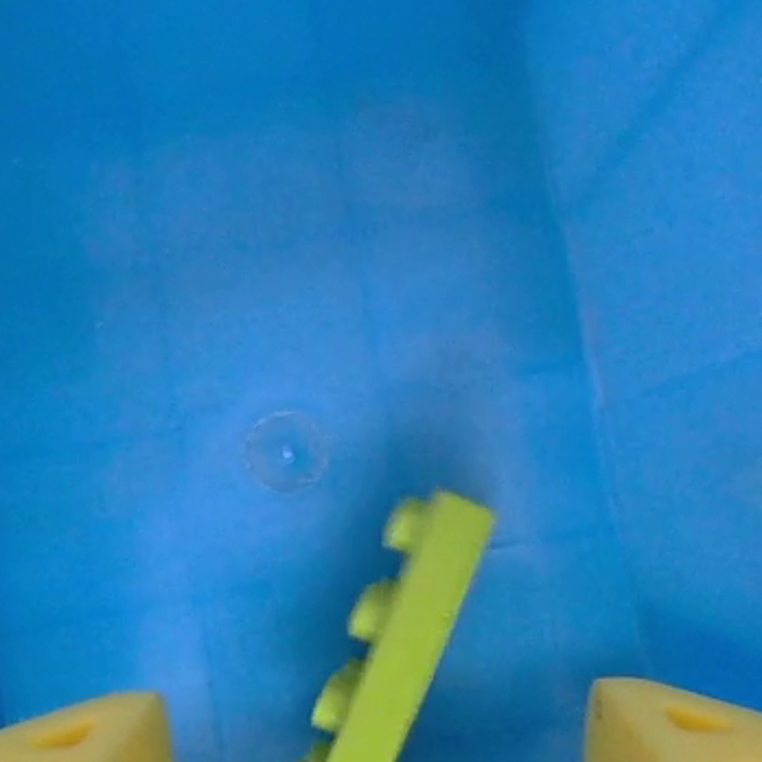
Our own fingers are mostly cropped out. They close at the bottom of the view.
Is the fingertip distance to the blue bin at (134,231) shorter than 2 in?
No.
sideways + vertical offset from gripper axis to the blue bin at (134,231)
1.9 in to the left and 1.2 in up.
